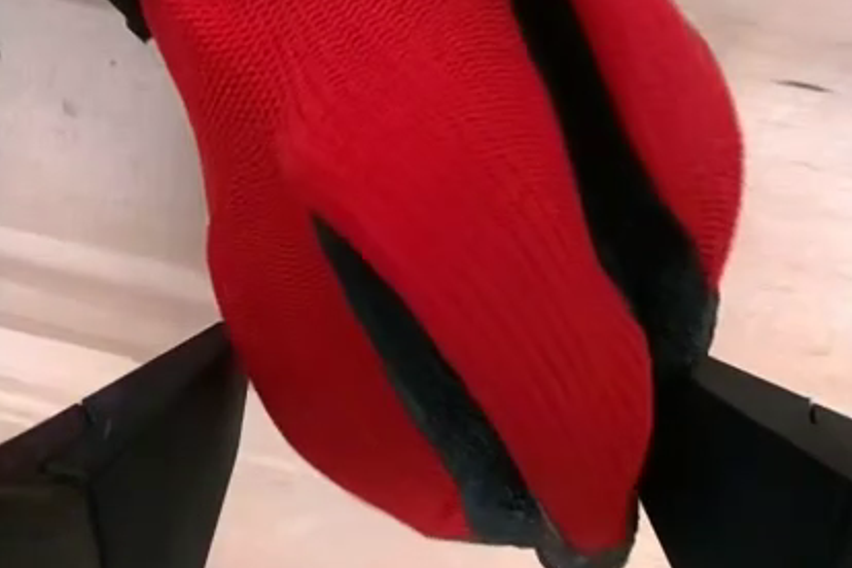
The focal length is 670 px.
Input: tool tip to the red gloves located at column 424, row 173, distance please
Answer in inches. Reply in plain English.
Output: From the end effector fingertips to the red gloves located at column 424, row 173 it is 2.0 in.
